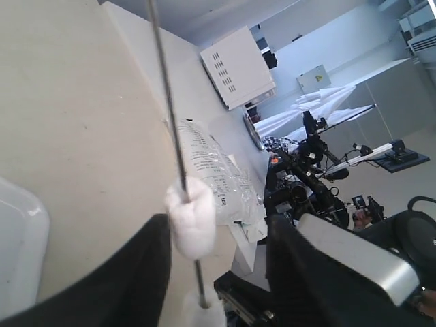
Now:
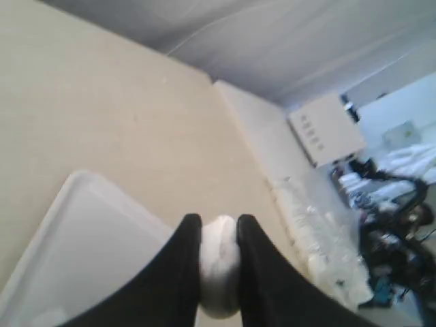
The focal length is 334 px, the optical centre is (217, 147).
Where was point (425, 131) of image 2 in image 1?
[334, 75]
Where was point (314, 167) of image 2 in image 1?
[227, 111]
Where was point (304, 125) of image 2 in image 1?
[216, 64]
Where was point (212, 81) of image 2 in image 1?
[100, 1]
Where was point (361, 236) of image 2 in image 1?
[268, 176]
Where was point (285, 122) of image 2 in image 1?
[197, 60]
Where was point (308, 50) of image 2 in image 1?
out of view
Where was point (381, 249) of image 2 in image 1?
[285, 188]
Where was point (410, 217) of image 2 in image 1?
[310, 156]
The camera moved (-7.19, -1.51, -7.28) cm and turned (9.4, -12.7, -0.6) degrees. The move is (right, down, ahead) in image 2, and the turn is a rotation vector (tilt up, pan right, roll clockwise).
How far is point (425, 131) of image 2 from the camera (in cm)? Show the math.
Same point in image 1: (334, 75)
Lens distortion: small
Corrected for the turn = (334, 75) rotated by (-9.4, 12.7, 0.6) degrees = (422, 128)
Parallax in x = 422 − 425 = -3 px, too small to triangulate
Depth by eye ≈ 504.4 cm
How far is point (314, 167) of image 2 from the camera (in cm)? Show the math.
Same point in image 1: (227, 111)
Lens distortion: small
Corrected for the turn = (227, 111) rotated by (-9.4, 12.7, 0.6) degrees = (303, 166)
Parallax in x = 303 − 314 = -11 px
Pixels from centre = 303 − 217 = 86 px
Depth = (focal length × move right − pixels from centre × move ahead) ÷ parallax = (334 × (-7.19) − 86 × (-7.28)) ÷ (-11) = (-2401.46 − (-626.08)) ÷ (-11) = -1775.38 ÷ (-11) = 161.4 cm
